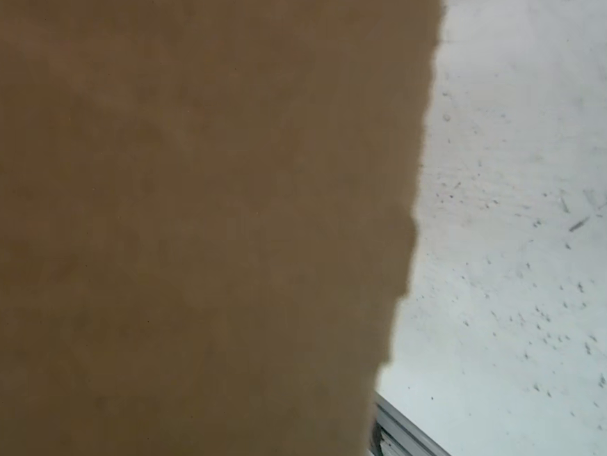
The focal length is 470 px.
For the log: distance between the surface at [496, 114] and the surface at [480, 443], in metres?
0.226 m
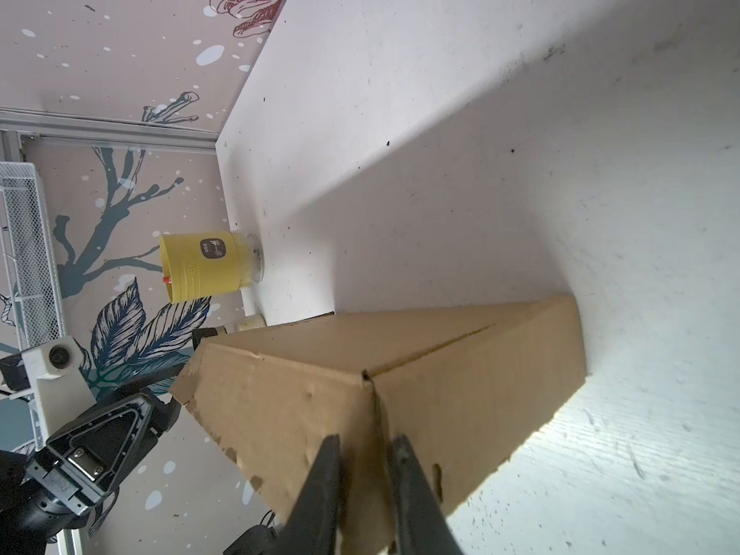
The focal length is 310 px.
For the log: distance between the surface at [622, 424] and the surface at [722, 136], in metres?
0.146 m
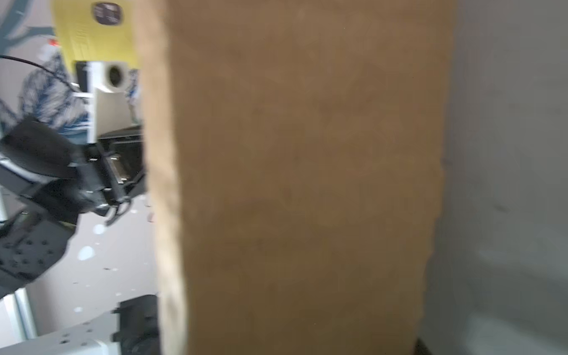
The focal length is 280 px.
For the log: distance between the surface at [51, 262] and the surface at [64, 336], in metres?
0.157 m
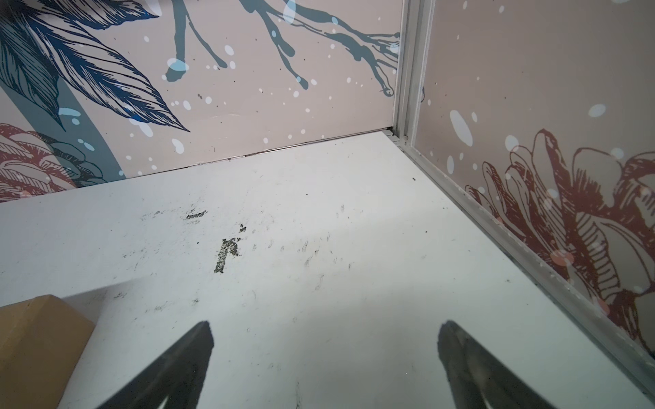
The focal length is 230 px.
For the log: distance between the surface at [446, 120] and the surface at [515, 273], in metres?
0.257 m
